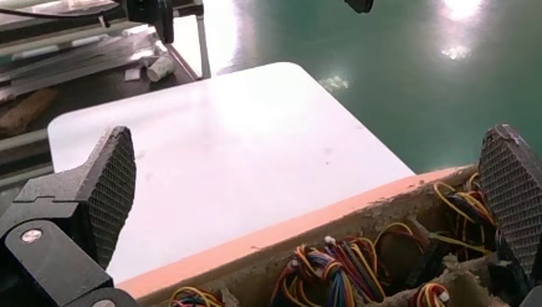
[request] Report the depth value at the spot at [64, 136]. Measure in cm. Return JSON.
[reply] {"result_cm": 106.1}
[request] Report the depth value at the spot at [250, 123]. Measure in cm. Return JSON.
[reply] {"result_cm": 107.7}
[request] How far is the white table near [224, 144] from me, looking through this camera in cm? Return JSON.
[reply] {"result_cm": 102.3}
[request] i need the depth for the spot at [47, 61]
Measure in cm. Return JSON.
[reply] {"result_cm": 197.7}
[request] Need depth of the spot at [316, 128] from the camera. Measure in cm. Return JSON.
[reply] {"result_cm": 105.4}
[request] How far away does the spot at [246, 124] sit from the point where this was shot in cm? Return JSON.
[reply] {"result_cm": 107.2}
